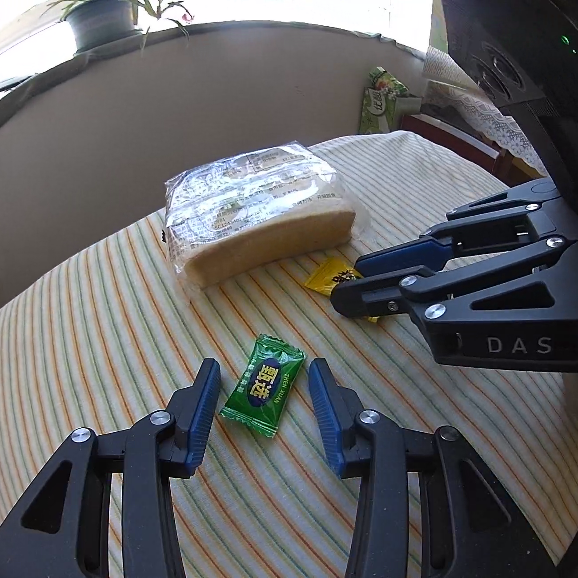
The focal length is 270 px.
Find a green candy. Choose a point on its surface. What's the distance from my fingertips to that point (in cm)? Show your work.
Where the fingertips would meet: at (264, 366), depth: about 13.1 cm
Green candy: at (256, 402), depth: about 11.3 cm
Ahead = object depth - fingertip depth = 11.3 - 13.1 = -1.8 cm
Right of the fingertips: about -0.3 cm
Down from the fingertips: about 1.2 cm
Total distance = sqrt(ahead^2 + right^2 + down^2) = sqrt((-1.8)^2 + (-0.3)^2 + 1.2^2) = 2.2 cm
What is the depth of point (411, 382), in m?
0.116
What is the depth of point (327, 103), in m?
0.601
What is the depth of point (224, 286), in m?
0.158
